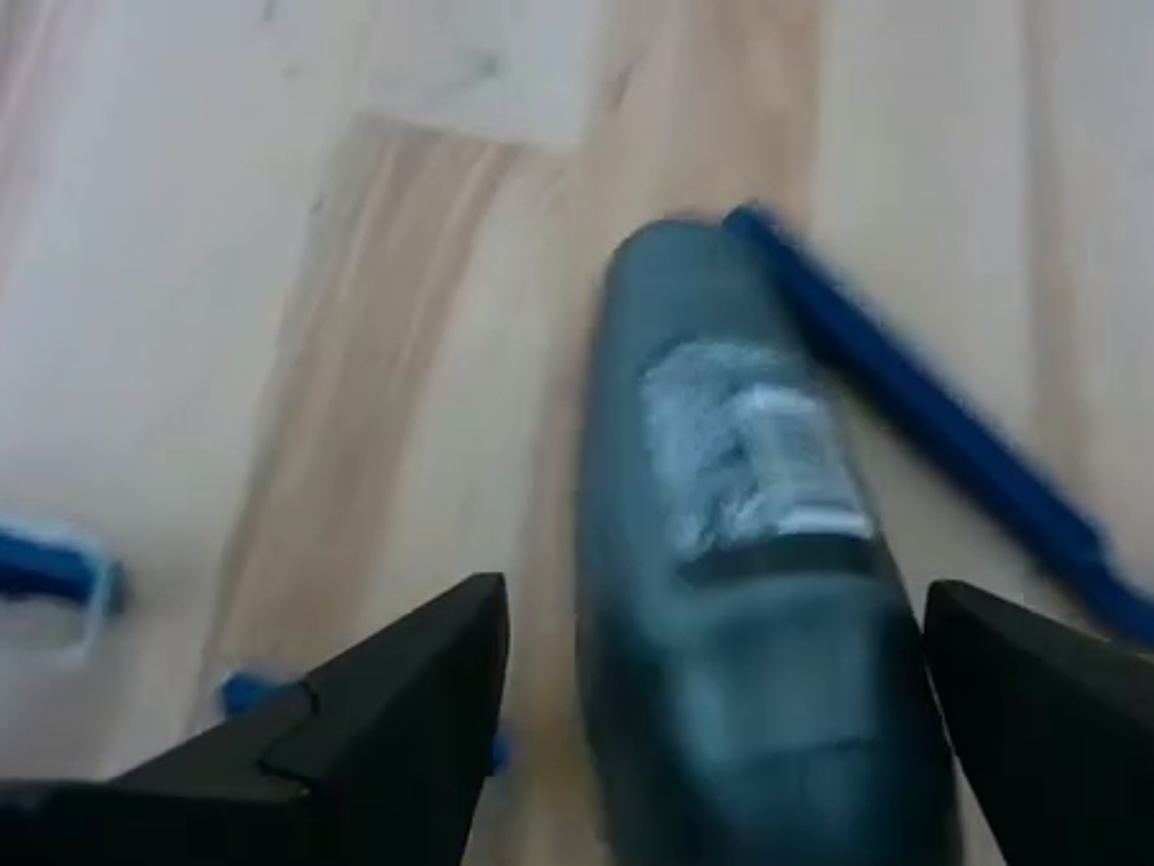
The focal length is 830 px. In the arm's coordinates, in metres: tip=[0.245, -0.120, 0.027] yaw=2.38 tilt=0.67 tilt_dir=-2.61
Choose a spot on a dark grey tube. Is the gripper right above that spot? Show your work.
Dark grey tube: at (751, 588)
Where the gripper would land: (719, 611)
Gap right in the picture ≈ 0.000 m
Gap up in the picture ≈ 0.001 m
Picture right, in the arm's axes = (cos(yaw), sin(yaw)) = (cos(2.38), sin(2.38)) = (-0.724, 0.690)
Picture up, in the arm's axes = (-sin(yaw), cos(yaw)) = (-0.690, -0.724)
Move = gap right × picture right + gap up × picture up = 0.000 × (-0.724, 0.690) + 0.001 × (-0.690, -0.724) = (-0.001, -0.001) m
Target = tip + move = (0.245, -0.120) + (-0.001, -0.001) = (0.244, -0.121) m
Length of the move = √((-0.001)² + (-0.001)²) = 0.001 m
Lined up (within 0.02 m)? 0.001 < 0.02, so yes
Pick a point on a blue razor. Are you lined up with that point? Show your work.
Blue razor: at (1014, 484)
Where the gripper would land: (719, 611)
Gap right in the picture ≈ 0.056 m
Gap up in the picture ≈ 0.024 m
Picture right, in the arm's axes = (cos(yaw), sin(yaw)) = (cos(2.38), sin(2.38)) = (-0.724, 0.690)
Picture up, in the arm's axes = (-sin(yaw), cos(yaw)) = (-0.690, -0.724)
Move = gap right × picture right + gap up × picture up = 0.056 × (-0.724, 0.690) + 0.024 × (-0.690, -0.724) = (-0.057, 0.021) m
Target = tip + move = (0.245, -0.120) + (-0.057, 0.021) = (0.188, -0.099) m
Length of the move = √((-0.057)² + 0.021²) = 0.061 m
Lined up (within 0.02 m)? 0.061 ≥ 0.02, so no
